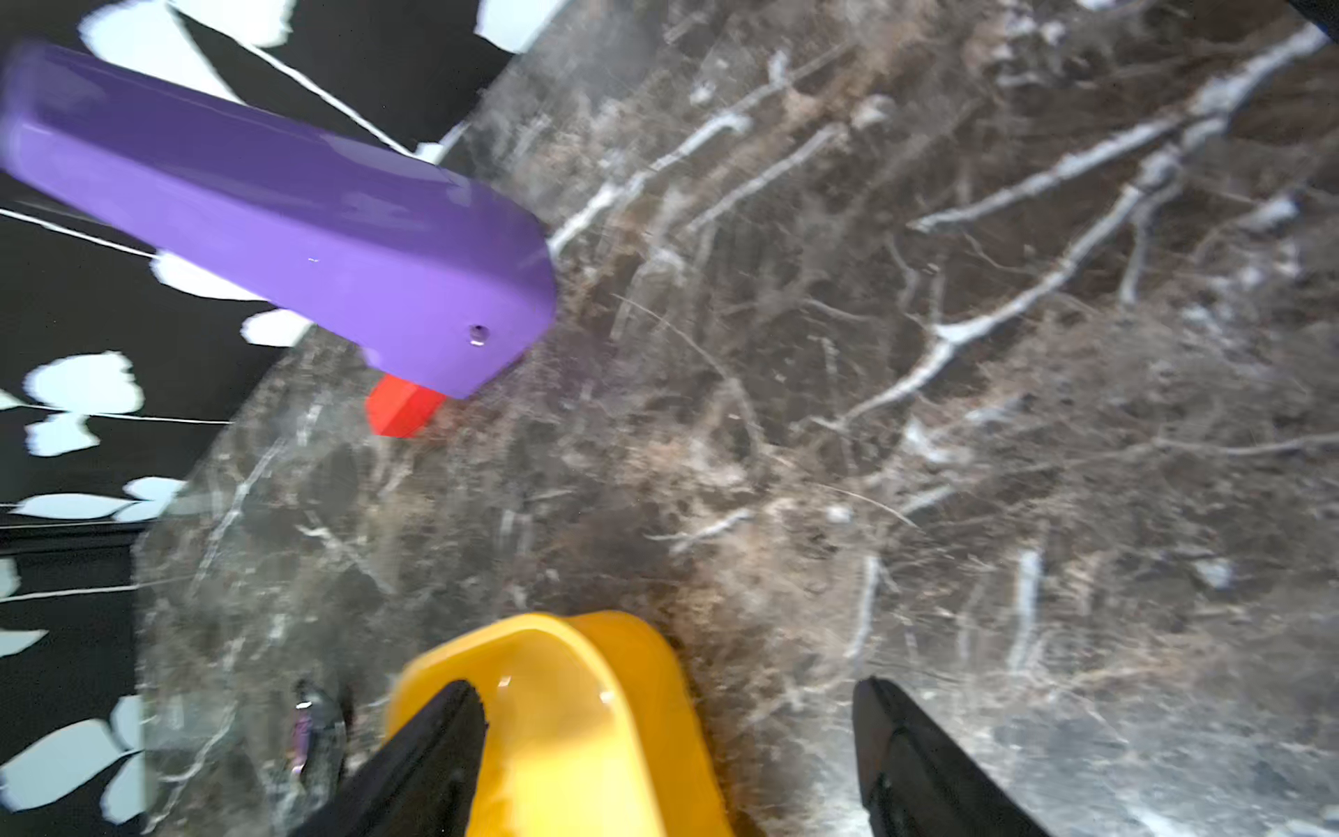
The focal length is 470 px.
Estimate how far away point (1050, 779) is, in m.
0.16
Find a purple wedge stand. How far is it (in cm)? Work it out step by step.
Location: (369, 239)
Opposite edges: (244, 287), (306, 125)
Span in the image = √((306 - 244)² + (287 - 125)²) = 173 px
Real span ≈ 7.6 cm
Depth = focal length · real span / span in the image = 470 · 7.6 / 173 = 20.6 cm
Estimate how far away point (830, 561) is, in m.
0.20
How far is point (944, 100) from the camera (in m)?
0.20
